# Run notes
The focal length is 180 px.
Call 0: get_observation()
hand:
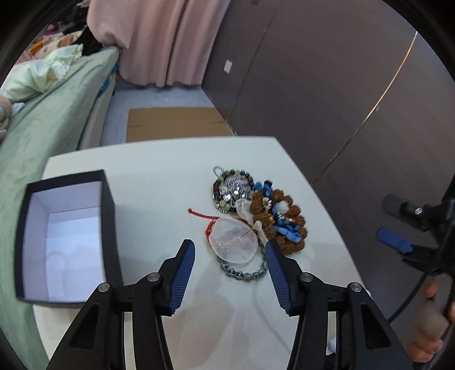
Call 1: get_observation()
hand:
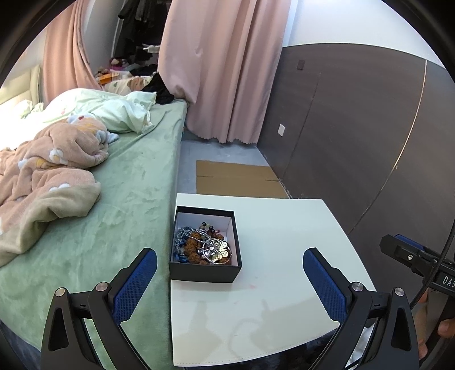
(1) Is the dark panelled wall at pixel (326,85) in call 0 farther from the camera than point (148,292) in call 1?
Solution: Yes.
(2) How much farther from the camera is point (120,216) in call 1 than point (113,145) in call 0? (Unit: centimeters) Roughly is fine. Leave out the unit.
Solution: 10
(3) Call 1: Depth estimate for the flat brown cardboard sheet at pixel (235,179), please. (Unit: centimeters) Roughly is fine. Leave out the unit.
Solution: 132
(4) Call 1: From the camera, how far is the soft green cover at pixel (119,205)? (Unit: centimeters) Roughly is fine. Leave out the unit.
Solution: 34
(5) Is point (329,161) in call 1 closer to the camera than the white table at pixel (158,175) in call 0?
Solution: No.
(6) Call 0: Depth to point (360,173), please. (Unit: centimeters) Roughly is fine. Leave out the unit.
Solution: 46
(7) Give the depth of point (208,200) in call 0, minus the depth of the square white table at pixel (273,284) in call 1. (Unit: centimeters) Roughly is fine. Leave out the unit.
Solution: -6
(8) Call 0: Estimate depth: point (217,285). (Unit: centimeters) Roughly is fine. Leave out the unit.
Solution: 16
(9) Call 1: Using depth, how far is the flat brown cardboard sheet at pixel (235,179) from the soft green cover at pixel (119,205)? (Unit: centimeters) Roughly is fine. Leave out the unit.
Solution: 104
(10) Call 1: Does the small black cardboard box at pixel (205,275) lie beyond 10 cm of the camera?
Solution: Yes.
